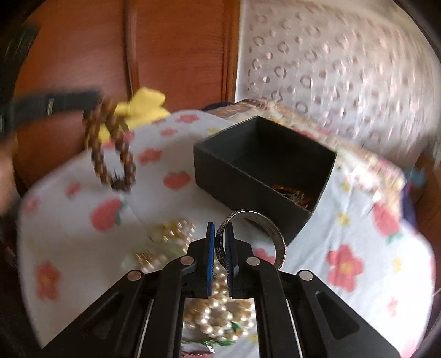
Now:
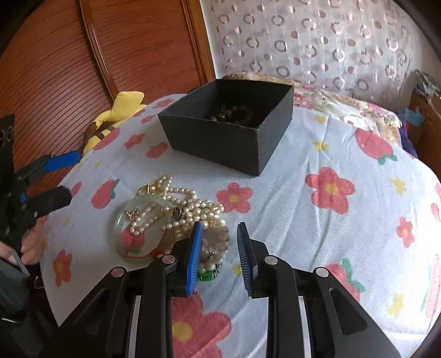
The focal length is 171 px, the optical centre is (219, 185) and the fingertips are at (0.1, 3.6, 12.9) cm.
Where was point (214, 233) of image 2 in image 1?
[237, 306]
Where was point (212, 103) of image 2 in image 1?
[247, 144]
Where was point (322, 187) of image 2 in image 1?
[339, 266]
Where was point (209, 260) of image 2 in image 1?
[230, 332]
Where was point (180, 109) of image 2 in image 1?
[215, 143]
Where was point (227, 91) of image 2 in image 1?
[267, 136]
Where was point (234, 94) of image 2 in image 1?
[273, 141]
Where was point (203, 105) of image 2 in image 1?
[238, 144]
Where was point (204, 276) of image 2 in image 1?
[223, 344]
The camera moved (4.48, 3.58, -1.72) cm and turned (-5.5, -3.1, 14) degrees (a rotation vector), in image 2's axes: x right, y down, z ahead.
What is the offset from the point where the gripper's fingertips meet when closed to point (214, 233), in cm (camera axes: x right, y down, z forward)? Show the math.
Same point in image 1: (237, 306)
Lens distortion: too large to triangulate
Depth by eye ≈ 12.4 cm
Right of the camera = (x − centre x) × depth ÷ focal length = (214 − 219) × 12.4 ÷ 171 = -0.4 cm
Down from the camera = (y − centre y) × depth ÷ focal length = (233 − 185) × 12.4 ÷ 171 = 3.5 cm
From the fingertips = (right, down, depth) − fingertips = (-0.4, 3.5, 12.4) − (0.1, 3.6, 12.9) = (-0.5, -0.1, -0.5) cm
If I closed now, would that point be between the fingertips? yes
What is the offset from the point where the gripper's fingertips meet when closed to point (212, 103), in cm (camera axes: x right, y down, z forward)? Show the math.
Same point in image 1: (247, 144)
Lens distortion: small
With the camera's turn undone = (247, 144) rotated by (5.5, 3.1, -14) degrees = (244, 119)
Disparity in x = 244 − 212 = 32 px
Pixels from centre = 244 − 219 = 25 px
Depth = (focal length × move right − pixels from centre × move ahead) ÷ disparity = (171 × 4.48 − 25 × (-1.72)) ÷ 32 = (766.08 − (-43)) ÷ 32 = 809.08 ÷ 32 = 25.3 cm
Right of the camera ≈ -1.1 cm
Down from the camera ≈ -13.3 cm
From the fingertips = (right, down, depth) − fingertips = (-1.1, -13.3, 25.3) − (0.1, 3.6, 12.9) = (-1.2, -16.9, 12.4) cm
If I closed now, would that point be between the fingertips? no
